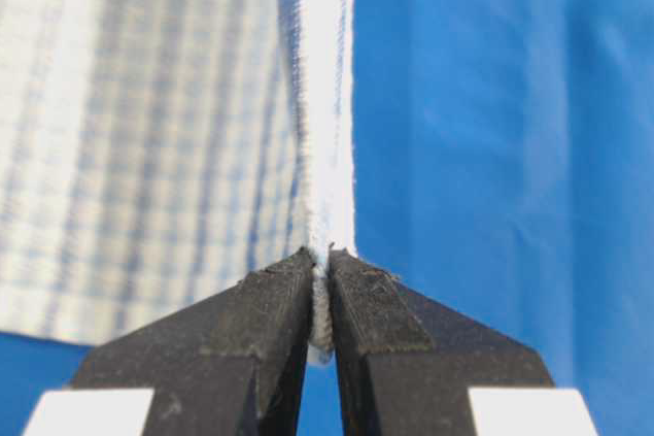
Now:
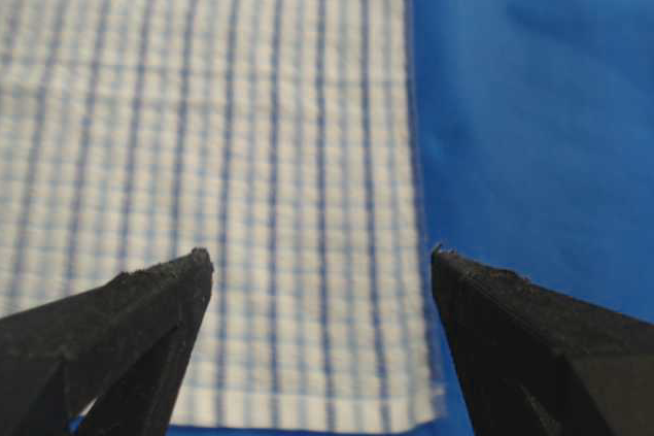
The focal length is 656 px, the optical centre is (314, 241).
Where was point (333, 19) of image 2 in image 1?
out of view
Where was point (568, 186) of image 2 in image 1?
out of view
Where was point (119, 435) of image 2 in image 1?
on the gripper
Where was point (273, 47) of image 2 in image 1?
out of view
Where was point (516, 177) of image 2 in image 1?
out of view
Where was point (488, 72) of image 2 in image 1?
out of view
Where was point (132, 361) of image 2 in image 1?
on the gripper
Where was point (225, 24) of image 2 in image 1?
out of view
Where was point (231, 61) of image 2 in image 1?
out of view
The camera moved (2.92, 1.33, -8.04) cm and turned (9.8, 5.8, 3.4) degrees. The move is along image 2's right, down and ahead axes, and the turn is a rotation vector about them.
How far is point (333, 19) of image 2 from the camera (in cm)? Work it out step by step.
Match in image 1: out of view, so can't triangulate
Depth by eye ≈ 39.2 cm
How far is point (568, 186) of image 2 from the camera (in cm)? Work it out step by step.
Match in image 1: out of view, so can't triangulate
Depth by eye ≈ 35.8 cm
